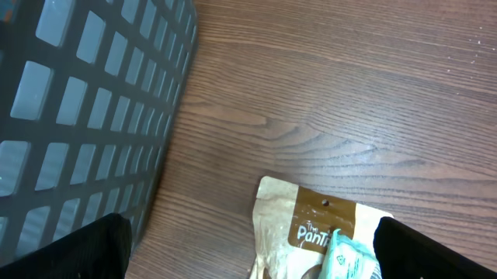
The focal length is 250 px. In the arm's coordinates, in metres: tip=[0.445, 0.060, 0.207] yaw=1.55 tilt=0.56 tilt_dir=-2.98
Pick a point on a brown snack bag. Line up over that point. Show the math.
Brown snack bag: at (297, 214)
Spot straight below the gripper: (268, 185)
Offset right in the picture ≈ 0.033 m
Offset up in the picture ≈ -0.030 m
Picture right, in the arm's axes = (cos(yaw), sin(yaw)) = (cos(1.55), sin(1.55)) = (0.021, 1.000)
Picture up, in the arm's axes = (-sin(yaw), cos(yaw)) = (-1.000, 0.021)
Move = offset right · picture right + offset up · picture up = 0.033 · (0.021, 1.000) + (-0.030) · (-1.000, 0.021) = (0.031, 0.032) m
Target = tip + move = (0.445, 0.060) + (0.031, 0.032) = (0.476, 0.092) m
Distance to move = √(0.031² + 0.032²) = 0.045 m
Lined up already (within 0.02 m)? 0.045 ≥ 0.02, so no
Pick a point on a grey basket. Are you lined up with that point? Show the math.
Grey basket: at (97, 54)
Spot straight below the gripper: (268, 185)
Offset right in the picture ≈ -0.091 m
Offset up in the picture ≈ 0.086 m
Picture right, in the arm's axes = (cos(yaw), sin(yaw)) = (cos(1.55), sin(1.55)) = (0.021, 1.000)
Picture up, in the arm's axes = (-sin(yaw), cos(yaw)) = (-1.000, 0.021)
Move = offset right · picture right + offset up · picture up = -0.091 · (0.021, 1.000) + 0.086 · (-1.000, 0.021) = (-0.088, -0.089) m
Target = tip + move = (0.445, 0.060) + (-0.088, -0.089) = (0.357, -0.029) m
Distance to move = √((-0.088)² + (-0.089)²) = 0.125 m
Lined up (within 0.02 m)? 0.125 ≥ 0.02, so no
